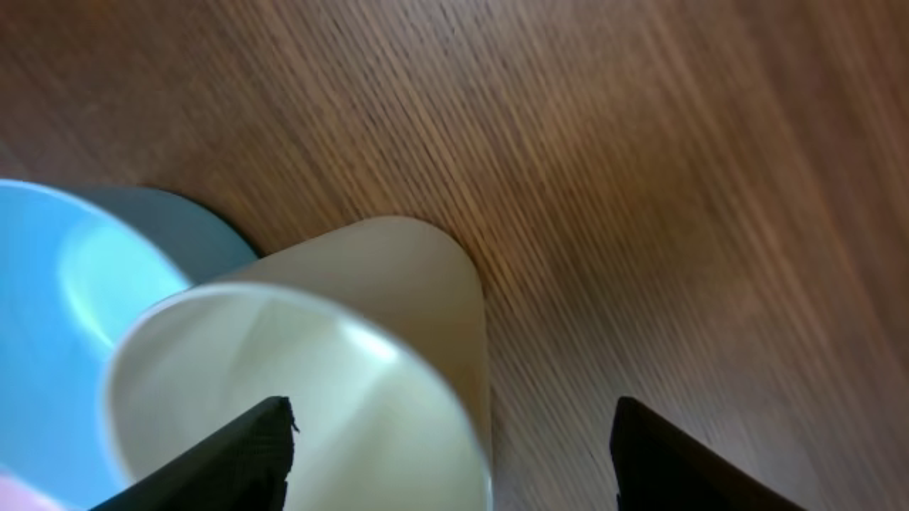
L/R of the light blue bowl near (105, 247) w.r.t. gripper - left
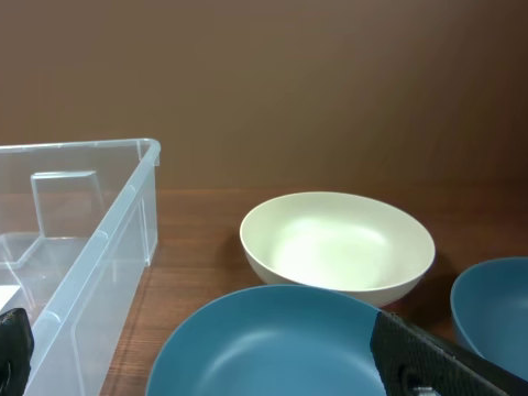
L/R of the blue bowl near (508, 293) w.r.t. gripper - right
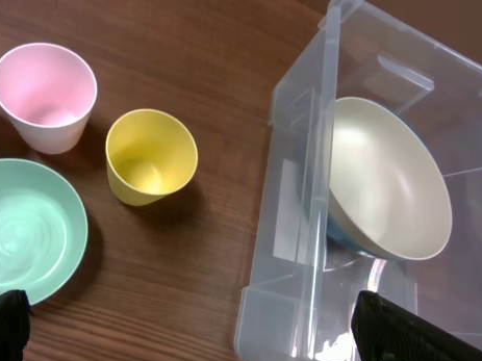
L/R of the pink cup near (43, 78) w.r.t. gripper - left
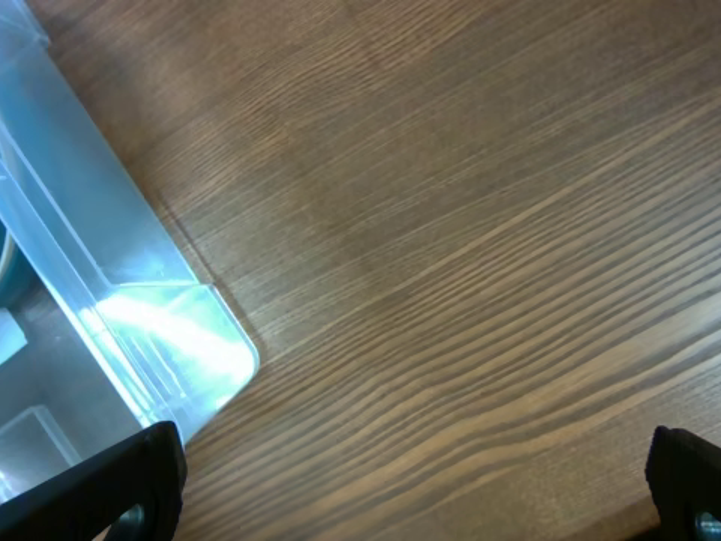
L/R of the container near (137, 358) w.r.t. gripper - left
